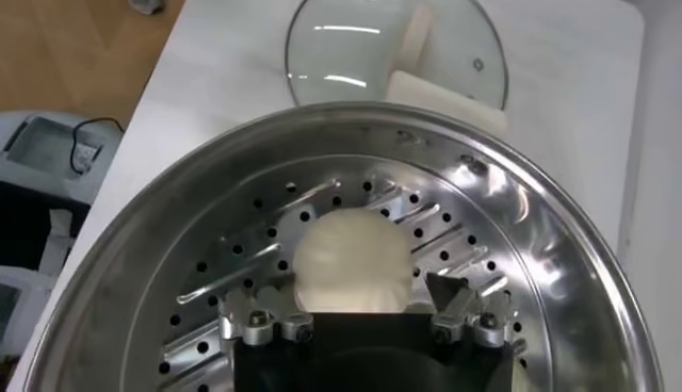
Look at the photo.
**Question:** Hey, which is nearer the camera, the baozi at (x=348, y=262) or the point at (x=127, y=91)?
**Answer:** the baozi at (x=348, y=262)

**Question:** distance camera the point at (x=584, y=241)
Round it. Spell it out.
**Answer:** nineteen centimetres

**Question:** Which is more close to camera, the point at (x=33, y=71) or the point at (x=272, y=148)?
**Answer:** the point at (x=272, y=148)

